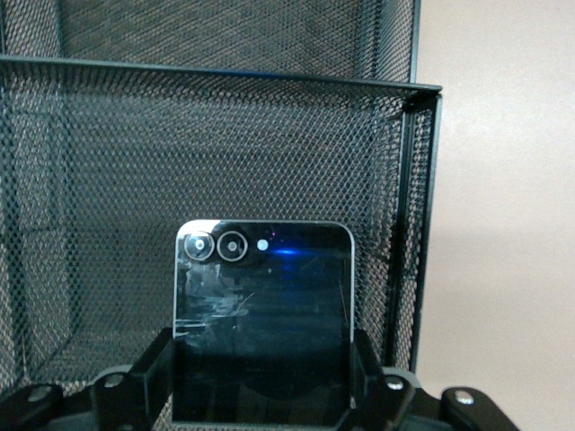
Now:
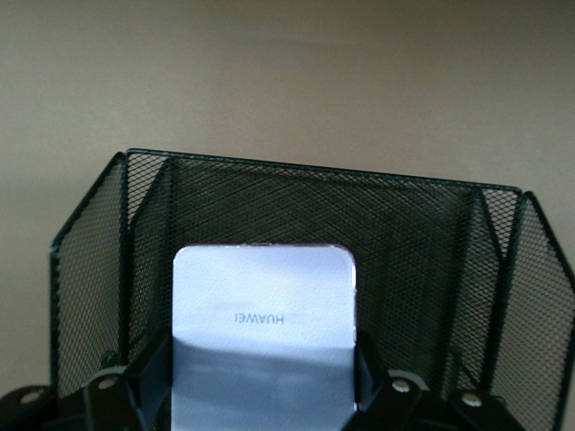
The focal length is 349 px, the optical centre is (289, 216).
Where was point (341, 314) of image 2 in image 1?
moved
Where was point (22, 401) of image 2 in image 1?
on the gripper
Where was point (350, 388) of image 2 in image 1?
moved
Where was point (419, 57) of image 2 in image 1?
out of view
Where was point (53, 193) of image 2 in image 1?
out of view
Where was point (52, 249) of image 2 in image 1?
out of view
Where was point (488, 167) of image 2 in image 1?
out of view
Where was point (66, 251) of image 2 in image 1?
out of view
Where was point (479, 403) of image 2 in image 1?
on the gripper
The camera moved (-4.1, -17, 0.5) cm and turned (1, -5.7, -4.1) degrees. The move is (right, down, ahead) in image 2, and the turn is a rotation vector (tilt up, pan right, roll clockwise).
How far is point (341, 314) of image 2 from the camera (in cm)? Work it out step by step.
Match in image 1: it moved, so can't triangulate
Depth by eye ≈ 13.6 cm
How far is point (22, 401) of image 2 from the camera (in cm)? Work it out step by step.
Match in image 1: it moves with the camera, so can't triangulate
Depth by eye ≈ 9.8 cm
